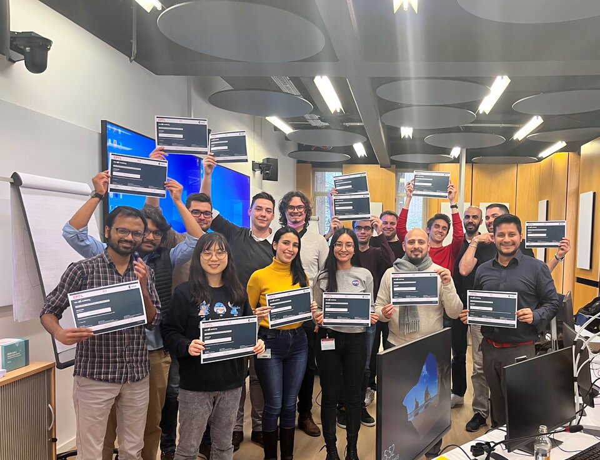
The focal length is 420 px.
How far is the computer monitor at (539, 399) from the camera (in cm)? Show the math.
Edges: (570, 347), (509, 452)
Actual size ≈ 45.2 cm
Size in the image = √((570 − 509)² + (452 − 347)²) = 121 px
Depth = focal length × actual size ÷ size in the image = 420 × 45.2 ÷ 121 = 156.9 cm
